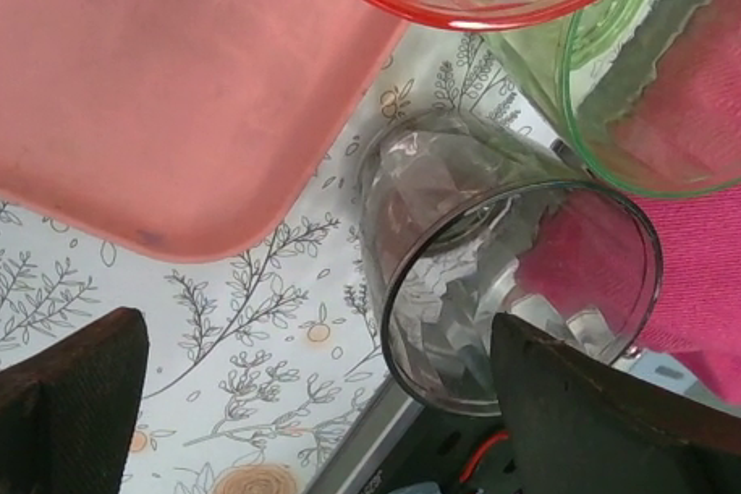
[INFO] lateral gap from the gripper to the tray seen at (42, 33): left 7.8 centimeters
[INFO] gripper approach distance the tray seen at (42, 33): 7.6 centimeters
